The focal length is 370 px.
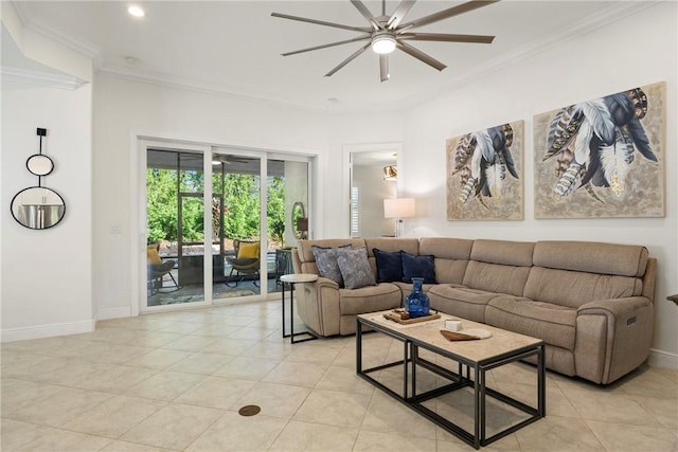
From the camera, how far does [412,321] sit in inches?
102

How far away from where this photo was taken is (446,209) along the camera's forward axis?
16.6 ft

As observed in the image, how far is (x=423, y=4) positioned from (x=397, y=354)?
3026 millimetres

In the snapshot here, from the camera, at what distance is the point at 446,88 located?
4996mm

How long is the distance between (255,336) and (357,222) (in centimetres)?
526

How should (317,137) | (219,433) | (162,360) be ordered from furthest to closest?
(317,137) → (162,360) → (219,433)

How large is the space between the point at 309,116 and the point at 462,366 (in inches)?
171

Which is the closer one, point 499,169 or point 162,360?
point 162,360

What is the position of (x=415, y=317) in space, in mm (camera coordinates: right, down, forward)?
(554, 658, 2670)

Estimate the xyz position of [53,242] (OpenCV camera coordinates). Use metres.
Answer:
(-2.96, 0.18, 3.84)

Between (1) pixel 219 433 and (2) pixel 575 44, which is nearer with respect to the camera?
(1) pixel 219 433

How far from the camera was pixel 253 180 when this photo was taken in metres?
5.50

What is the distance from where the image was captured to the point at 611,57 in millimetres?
3291

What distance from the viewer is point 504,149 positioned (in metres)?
4.22

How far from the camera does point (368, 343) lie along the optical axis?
358 centimetres

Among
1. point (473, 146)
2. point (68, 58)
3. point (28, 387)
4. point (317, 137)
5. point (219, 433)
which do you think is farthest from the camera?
point (317, 137)

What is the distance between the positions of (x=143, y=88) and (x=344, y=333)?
12.8 feet

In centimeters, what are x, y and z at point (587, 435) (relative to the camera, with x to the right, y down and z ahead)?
(135, 114, 201)

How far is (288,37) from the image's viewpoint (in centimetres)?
370

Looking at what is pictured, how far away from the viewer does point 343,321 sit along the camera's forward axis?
12.1ft

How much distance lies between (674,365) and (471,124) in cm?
313

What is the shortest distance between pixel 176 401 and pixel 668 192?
3.99 meters

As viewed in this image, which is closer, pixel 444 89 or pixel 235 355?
pixel 235 355
